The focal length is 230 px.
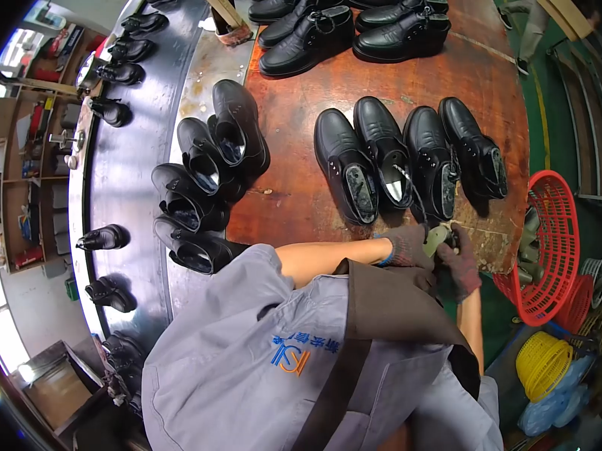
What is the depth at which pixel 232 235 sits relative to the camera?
2.054ft

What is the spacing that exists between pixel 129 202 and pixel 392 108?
0.964m

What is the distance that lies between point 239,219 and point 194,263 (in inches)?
6.80

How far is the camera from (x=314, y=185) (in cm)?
57.2

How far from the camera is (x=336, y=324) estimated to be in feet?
0.701

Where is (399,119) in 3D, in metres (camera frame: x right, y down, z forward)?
(0.250, -0.277, 0.517)

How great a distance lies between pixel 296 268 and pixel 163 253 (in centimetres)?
63.4

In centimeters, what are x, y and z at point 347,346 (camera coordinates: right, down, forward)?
(3.6, 9.8, 16.7)

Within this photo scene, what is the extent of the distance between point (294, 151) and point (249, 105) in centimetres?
16.8

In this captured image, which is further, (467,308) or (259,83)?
(259,83)

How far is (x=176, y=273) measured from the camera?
0.678 meters

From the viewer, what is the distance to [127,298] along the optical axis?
80.3cm

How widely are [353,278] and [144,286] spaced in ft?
2.918

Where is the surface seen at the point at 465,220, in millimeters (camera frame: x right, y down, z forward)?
(449, -15, 520)

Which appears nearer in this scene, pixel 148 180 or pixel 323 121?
pixel 323 121

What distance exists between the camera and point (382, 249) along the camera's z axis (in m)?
0.362

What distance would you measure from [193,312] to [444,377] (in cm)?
24.4

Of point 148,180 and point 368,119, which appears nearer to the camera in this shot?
point 368,119

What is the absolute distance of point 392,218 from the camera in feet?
1.806

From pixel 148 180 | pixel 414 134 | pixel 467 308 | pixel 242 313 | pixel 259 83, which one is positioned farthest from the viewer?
pixel 148 180

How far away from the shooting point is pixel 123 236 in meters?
0.755

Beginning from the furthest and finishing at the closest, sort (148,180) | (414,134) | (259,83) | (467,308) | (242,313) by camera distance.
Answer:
(148,180) > (259,83) > (414,134) > (467,308) > (242,313)

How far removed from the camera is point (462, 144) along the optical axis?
436 millimetres
